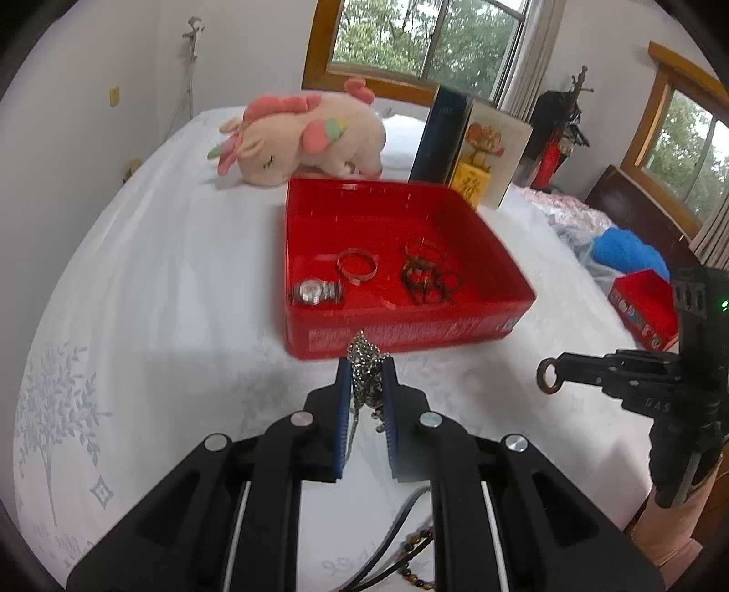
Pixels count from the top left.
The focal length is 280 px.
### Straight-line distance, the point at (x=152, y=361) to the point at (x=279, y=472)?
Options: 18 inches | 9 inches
9 inches

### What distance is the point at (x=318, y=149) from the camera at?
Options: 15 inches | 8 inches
15 inches

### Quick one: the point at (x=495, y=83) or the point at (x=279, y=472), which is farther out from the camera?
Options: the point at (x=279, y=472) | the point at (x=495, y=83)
the point at (x=495, y=83)

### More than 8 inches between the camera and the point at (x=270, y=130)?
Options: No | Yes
Yes

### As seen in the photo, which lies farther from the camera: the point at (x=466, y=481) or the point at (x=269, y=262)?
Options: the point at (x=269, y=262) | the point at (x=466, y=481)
the point at (x=269, y=262)

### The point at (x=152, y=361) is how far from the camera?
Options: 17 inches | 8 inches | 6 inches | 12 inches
8 inches

